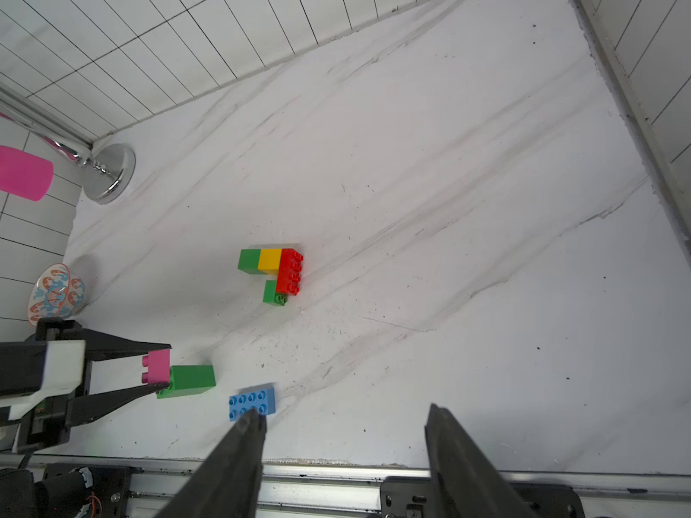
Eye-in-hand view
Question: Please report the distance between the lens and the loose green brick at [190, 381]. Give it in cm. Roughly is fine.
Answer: I'd say 42 cm.

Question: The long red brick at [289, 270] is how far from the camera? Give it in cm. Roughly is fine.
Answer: Around 44 cm.

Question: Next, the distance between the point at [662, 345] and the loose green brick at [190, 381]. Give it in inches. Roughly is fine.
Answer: Around 22 in.

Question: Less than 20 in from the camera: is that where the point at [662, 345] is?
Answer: yes

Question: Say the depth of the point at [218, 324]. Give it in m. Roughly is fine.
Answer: Roughly 0.48 m.

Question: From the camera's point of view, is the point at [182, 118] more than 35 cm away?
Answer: yes

